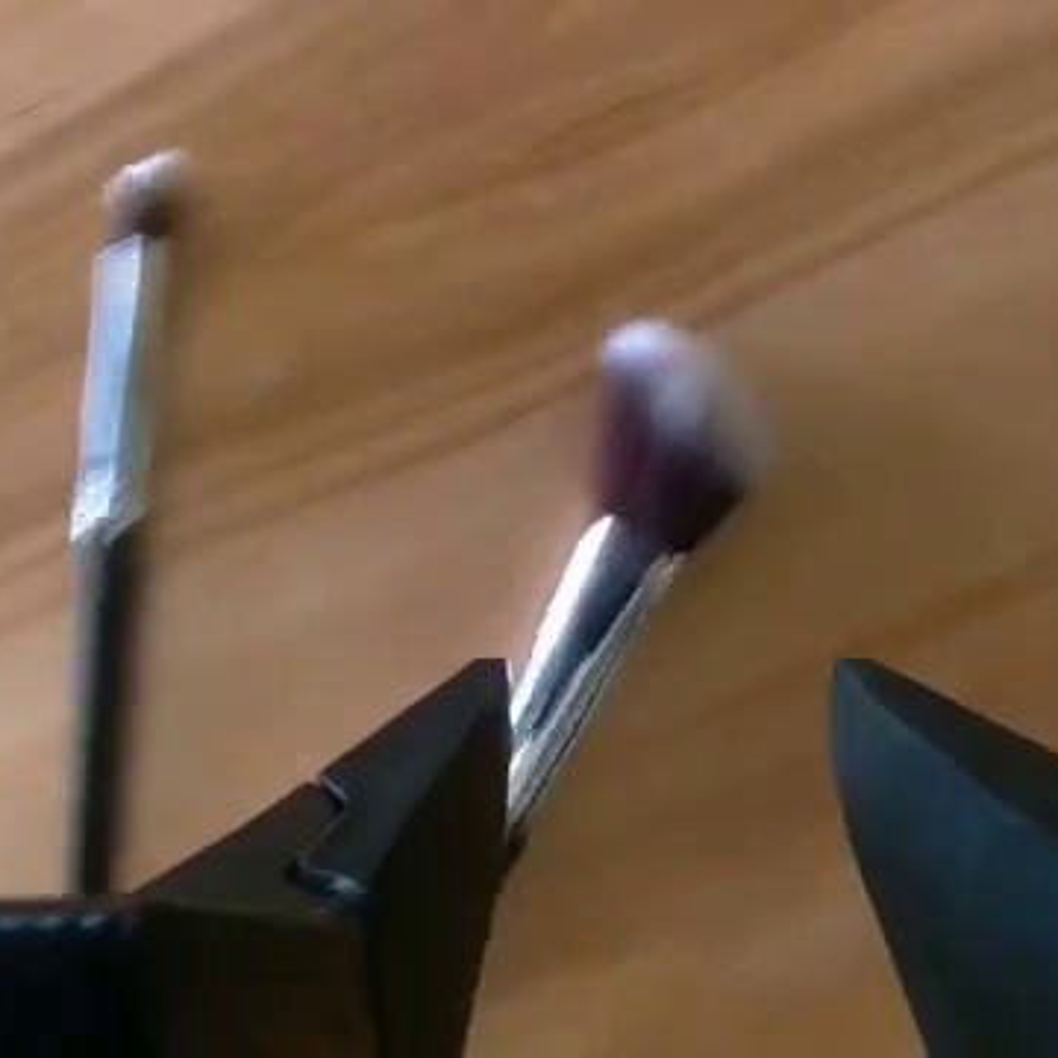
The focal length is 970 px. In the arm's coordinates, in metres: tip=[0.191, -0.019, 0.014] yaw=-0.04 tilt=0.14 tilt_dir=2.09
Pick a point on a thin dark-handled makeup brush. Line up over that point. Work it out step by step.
Thin dark-handled makeup brush: pixel (145, 189)
Where the gripper would land: (690, 602)
Error right in the image ≈ -0.078 m
Error up in the image ≈ 0.059 m
Image right, in the arm's axes = (cos(yaw), sin(yaw)) = (cos(-0.04), sin(-0.04)) = (0.999, -0.040)
Image up, in the arm's axes = (-sin(yaw), cos(yaw)) = (0.040, 0.999)
Move = error right · image right + error up · image up = -0.078 · (0.999, -0.040) + 0.059 · (0.040, 0.999) = (-0.076, 0.062) m
New position = tip + move = (0.191, -0.019) + (-0.076, 0.062) = (0.115, 0.043) m
Length of the move = √((-0.076)² + 0.062²) = 0.098 m
Lined up to begin with (within 0.02 m)? 0.098 ≥ 0.02, so no
